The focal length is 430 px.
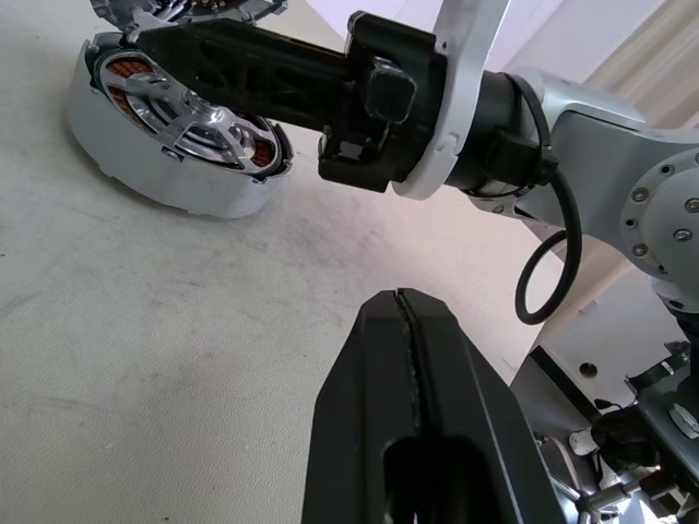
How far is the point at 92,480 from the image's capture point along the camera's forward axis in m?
0.126

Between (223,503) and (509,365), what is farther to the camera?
(509,365)

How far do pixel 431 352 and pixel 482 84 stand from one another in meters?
0.121

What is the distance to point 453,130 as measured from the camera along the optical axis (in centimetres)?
14.7

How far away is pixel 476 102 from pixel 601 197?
81 millimetres

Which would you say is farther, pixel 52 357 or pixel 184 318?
pixel 184 318

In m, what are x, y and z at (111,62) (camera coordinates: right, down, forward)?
(-0.103, -0.087, 0.183)

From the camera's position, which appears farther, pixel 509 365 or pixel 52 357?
pixel 509 365

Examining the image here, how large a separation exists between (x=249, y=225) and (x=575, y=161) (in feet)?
0.545

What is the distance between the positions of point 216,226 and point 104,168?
5.9 cm

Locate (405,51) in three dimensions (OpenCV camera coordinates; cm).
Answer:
(1.8, -7.0, 14.2)

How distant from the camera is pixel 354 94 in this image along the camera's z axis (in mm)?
147

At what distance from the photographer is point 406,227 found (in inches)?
14.67

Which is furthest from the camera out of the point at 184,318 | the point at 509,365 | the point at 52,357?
the point at 509,365

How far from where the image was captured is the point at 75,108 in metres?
0.190

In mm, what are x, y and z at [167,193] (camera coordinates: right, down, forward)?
(-84, -33, 198)

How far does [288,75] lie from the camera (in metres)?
0.148

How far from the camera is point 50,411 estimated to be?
13.0cm

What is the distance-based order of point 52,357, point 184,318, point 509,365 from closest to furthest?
point 52,357 < point 184,318 < point 509,365

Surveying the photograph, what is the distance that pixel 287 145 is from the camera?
0.770ft

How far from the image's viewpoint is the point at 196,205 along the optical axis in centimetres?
20.6

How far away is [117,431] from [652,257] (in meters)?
0.221

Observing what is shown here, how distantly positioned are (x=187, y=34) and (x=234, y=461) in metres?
0.149
